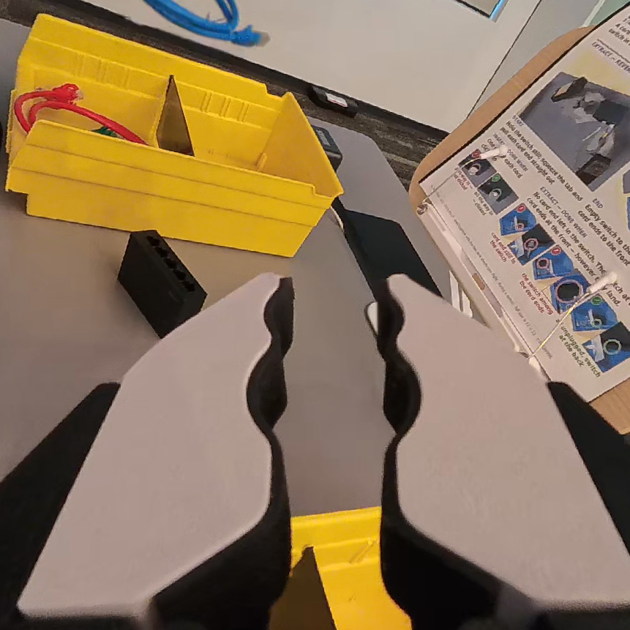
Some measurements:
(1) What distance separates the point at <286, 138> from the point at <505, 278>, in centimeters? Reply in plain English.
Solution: The Euclidean distance from the point at <286, 138> to the point at <505, 278> measures 35.1 cm.
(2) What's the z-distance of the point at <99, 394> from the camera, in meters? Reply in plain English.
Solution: Measured from the camera, the point at <99, 394> is 0.096 m away.
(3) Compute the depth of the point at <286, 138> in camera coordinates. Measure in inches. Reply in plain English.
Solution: The point at <286, 138> appears at a camera distance of 28.1 in.
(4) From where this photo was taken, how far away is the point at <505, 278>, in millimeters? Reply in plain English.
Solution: The estimated depth of the point at <505, 278> from the camera is 484 mm.
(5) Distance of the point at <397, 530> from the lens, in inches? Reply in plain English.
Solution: Looking through the camera, the point at <397, 530> is about 2.8 in away.
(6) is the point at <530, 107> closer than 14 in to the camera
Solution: No.
